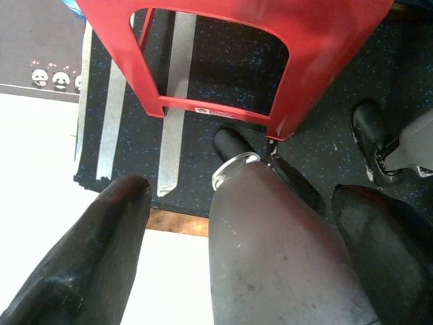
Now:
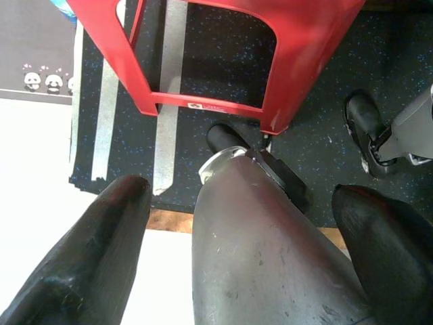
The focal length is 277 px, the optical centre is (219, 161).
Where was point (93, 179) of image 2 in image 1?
[98, 178]
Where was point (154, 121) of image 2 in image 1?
[160, 123]
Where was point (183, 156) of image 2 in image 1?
[188, 159]
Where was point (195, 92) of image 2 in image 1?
[202, 96]
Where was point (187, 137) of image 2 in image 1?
[192, 140]
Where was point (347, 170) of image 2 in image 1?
[351, 178]
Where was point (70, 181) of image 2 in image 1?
[74, 179]
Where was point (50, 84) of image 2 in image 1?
[57, 81]
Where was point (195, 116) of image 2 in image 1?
[201, 120]
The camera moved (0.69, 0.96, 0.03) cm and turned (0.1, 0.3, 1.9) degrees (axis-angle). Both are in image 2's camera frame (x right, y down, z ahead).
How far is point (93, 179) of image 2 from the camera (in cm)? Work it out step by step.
Match in image 1: (98, 178)
Lens distortion: small
Corrected for the turn = (98, 178) rotated by (-0.1, -0.3, -1.9) degrees = (97, 183)
Parallax in x = 97 - 93 = 4 px, too small to triangulate
Depth ≈ 64.1 cm
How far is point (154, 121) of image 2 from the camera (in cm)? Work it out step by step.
Match in image 1: (160, 123)
Lens distortion: small
Corrected for the turn = (160, 123) rotated by (-0.1, -0.3, -1.9) degrees = (157, 125)
Parallax in y = 125 - 121 = 4 px, too small to triangulate
Depth ≈ 62.1 cm
